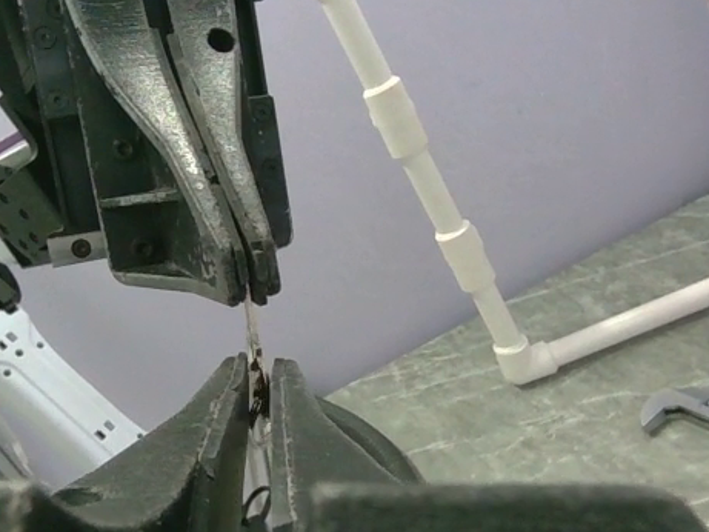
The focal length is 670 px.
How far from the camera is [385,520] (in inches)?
1.26

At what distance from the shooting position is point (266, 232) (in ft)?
0.48

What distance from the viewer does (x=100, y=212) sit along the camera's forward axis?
0.638 feet

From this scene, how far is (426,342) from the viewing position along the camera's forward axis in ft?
2.80

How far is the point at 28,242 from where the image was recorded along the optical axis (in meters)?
0.32

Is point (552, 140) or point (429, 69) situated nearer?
point (429, 69)

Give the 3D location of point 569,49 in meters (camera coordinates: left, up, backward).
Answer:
(-0.242, 0.246, -0.796)

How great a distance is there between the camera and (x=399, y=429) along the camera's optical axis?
2.332ft

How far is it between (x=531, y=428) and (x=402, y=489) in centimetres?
63.4

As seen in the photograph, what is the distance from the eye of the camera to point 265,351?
0.83 m

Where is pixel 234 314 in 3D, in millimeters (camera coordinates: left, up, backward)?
(148, -59, -804)

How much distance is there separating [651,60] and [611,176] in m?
0.14

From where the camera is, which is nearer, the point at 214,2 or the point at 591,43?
the point at 214,2

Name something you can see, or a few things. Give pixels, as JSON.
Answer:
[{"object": "thin metal key", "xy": [251, 334]}]

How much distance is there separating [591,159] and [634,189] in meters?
0.07

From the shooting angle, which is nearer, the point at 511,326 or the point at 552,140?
the point at 511,326

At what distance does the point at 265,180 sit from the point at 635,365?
529 mm

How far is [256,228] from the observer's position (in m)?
0.15
